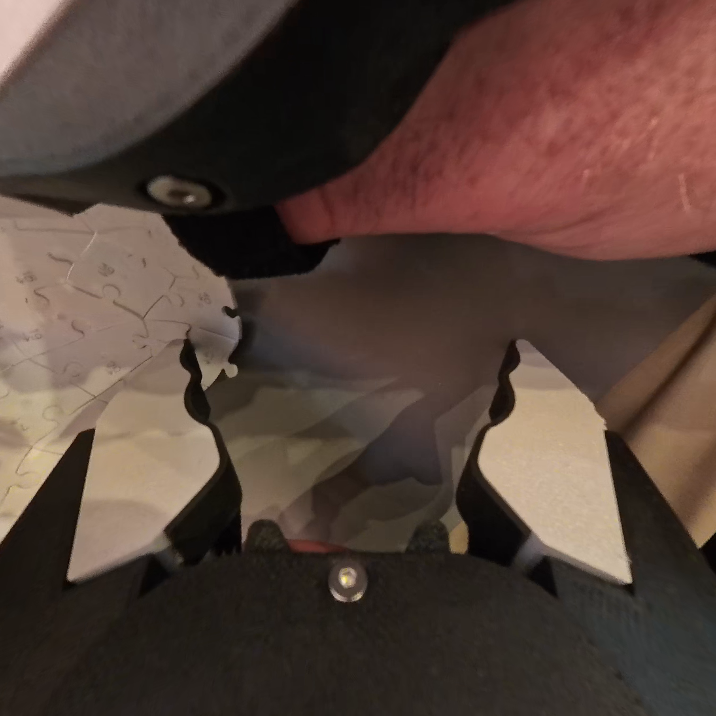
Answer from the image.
Q: Please identify which of the point at (330,482) and the point at (22,79) is nearest the camera.
A: the point at (22,79)
Q: Let me know the depth of the point at (309,80).
A: 0.023 metres
Q: Quick one: the point at (267,656) or the point at (4,516), which is farther out from the camera?
A: the point at (4,516)
Q: The point at (5,402) is how far from the camera?
A: 0.106 metres
Q: What depth would a depth sensor at the camera report for the point at (233,394)?
A: 0.137 metres
Q: Tell me the distance between the point at (4,516) and the point at (267,656).
A: 0.136 metres
Q: dist the point at (5,402) to the point at (22,79)?
A: 0.127 metres
